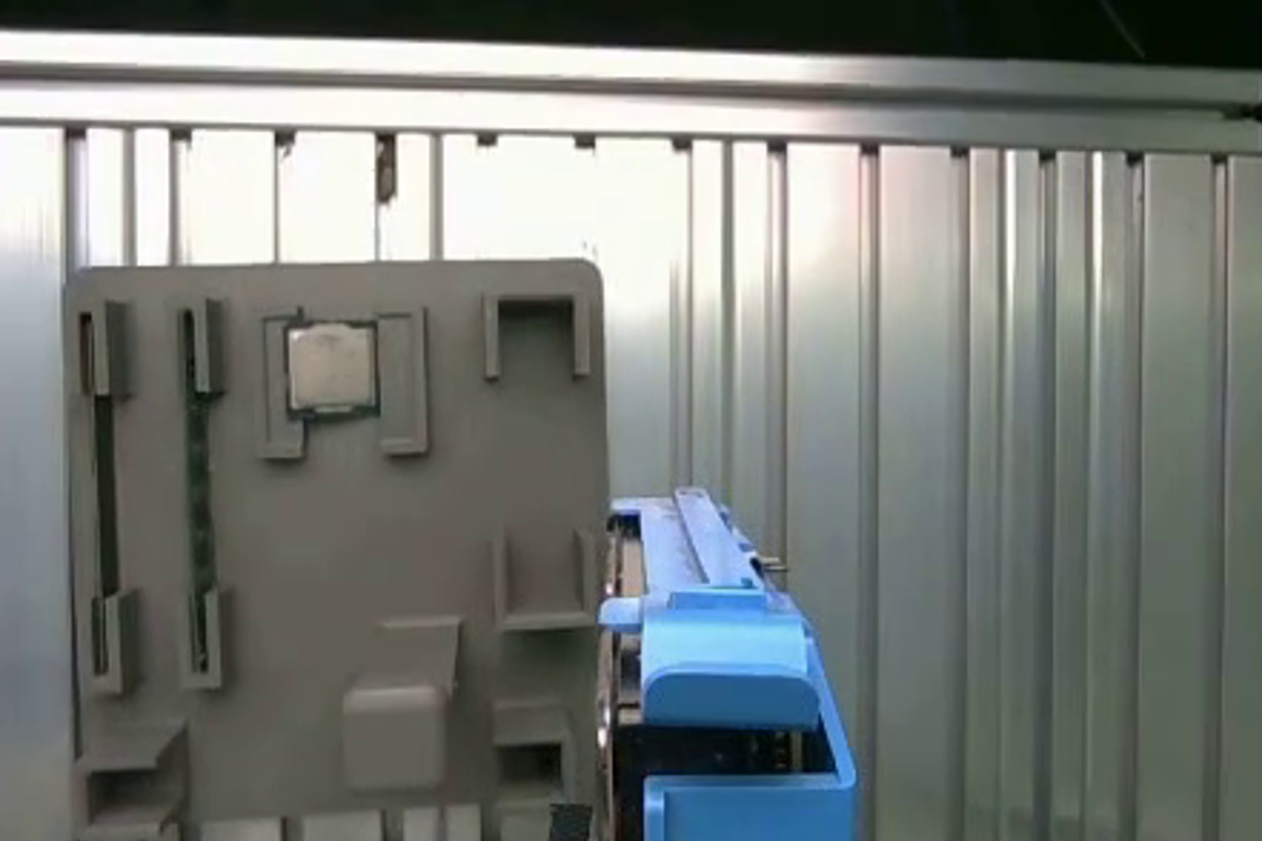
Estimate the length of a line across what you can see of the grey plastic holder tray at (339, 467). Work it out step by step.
True size ≈ 21.6 cm
Edge pixels: (334, 268), (345, 811)
Apparent size = √((345 − 334)² + (811 − 268)²) = 543 px
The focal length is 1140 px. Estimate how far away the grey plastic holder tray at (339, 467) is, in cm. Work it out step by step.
Depth = focal length × true size ÷ apparent size = 1140 × 21.6 ÷ 543 = 45.3 cm
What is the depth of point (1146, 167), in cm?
49.2
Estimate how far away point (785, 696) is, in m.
0.108
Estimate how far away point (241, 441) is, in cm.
44.0
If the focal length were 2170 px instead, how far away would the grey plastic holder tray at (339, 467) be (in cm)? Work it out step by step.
Depth = focal length × true size ÷ apparent size = 2170 × 21.6 ÷ 543 = 86.3 cm
